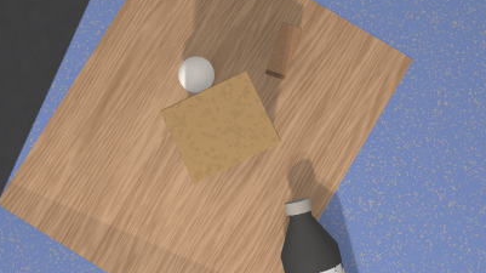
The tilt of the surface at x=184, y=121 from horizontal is 0 deg.
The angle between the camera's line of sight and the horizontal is 88 deg.
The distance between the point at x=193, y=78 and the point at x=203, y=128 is 5.9 inches.
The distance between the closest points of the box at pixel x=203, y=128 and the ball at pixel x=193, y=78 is 1.0 inches.
